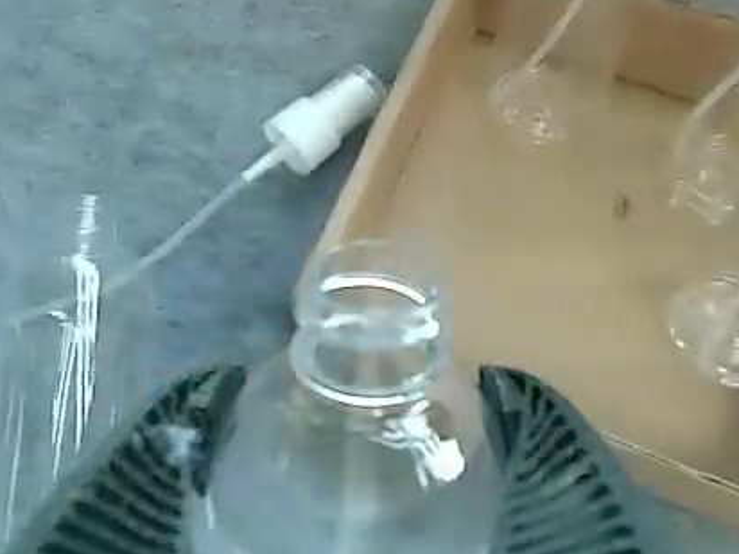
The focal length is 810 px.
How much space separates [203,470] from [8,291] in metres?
0.185

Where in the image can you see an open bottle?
[368,334]

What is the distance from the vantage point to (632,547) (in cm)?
8.7

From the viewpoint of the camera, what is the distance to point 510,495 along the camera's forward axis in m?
0.098

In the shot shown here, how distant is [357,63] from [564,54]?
8.7 cm

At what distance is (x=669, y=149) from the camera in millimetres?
293

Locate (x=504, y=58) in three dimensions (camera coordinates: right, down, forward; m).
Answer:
(0.048, -0.078, 0.283)

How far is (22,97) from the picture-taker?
296 mm

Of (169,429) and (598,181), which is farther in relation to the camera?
(598,181)

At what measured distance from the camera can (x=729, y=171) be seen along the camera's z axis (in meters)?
0.289

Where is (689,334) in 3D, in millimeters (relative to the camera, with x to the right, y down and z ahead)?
(104, 19, 262)

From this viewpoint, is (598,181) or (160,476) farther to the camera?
(598,181)

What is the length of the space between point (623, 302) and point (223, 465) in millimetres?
188

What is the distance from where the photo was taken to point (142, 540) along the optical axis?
0.089 m

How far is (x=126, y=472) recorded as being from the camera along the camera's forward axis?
0.313 feet

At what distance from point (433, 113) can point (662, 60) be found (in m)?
0.086

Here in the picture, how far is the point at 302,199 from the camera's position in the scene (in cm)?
28.1

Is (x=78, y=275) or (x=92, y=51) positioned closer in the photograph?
(x=78, y=275)
